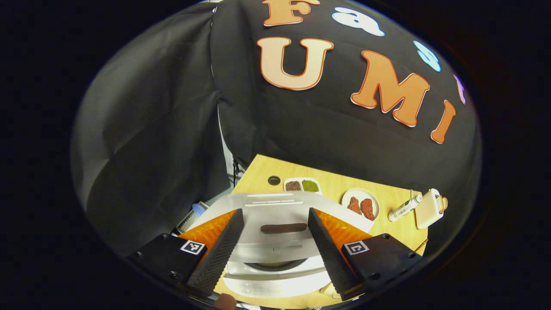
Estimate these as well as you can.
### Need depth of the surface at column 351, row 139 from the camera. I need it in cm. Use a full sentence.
From where the picture was taken, the surface at column 351, row 139 is about 58.1 centimetres away.

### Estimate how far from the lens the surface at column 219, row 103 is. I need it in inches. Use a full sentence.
The surface at column 219, row 103 lies at roughly 28.3 inches from the camera.

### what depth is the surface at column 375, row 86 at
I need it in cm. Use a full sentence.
The range from the camera to the surface at column 375, row 86 is 36.8 centimetres.

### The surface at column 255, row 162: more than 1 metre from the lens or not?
no

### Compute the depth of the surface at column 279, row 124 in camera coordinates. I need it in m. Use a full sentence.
From the viewpoint of this photo, the surface at column 279, row 124 is 0.699 metres away.

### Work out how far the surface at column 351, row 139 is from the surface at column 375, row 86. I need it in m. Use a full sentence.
The direct distance between the surface at column 351, row 139 and the surface at column 375, row 86 works out to 0.310 metres.

